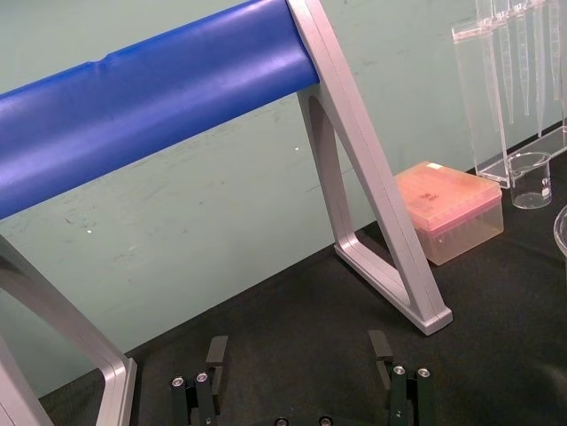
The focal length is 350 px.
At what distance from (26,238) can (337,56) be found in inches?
23.73

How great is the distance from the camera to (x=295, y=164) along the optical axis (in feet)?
2.12

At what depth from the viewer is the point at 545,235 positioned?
0.938 feet

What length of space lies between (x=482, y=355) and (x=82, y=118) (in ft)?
0.97

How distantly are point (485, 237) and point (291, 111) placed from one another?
396 mm

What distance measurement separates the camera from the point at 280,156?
63.5 cm

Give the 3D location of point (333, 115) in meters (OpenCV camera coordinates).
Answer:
(0.032, -0.066, 0.237)

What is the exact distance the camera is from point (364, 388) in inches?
9.58

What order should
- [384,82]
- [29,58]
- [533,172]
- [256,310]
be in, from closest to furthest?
[533,172] < [256,310] < [29,58] < [384,82]

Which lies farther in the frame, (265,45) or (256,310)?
(256,310)

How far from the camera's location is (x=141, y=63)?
217mm

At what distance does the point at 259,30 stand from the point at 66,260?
1.856 feet

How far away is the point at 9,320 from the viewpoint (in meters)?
0.60

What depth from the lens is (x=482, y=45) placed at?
0.916 ft

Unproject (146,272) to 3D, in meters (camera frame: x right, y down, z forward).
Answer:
(-0.258, 0.108, 0.646)

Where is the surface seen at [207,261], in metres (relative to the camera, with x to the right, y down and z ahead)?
(-0.150, 0.091, 0.668)

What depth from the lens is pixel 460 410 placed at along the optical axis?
0.20 m

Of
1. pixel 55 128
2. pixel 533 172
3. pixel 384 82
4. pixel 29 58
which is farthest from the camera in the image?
pixel 384 82

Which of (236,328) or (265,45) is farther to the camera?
(236,328)

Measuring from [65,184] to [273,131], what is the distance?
1.402 ft

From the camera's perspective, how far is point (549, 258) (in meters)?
0.27

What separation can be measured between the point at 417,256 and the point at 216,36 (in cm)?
19.6

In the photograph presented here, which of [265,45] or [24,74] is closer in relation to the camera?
[265,45]
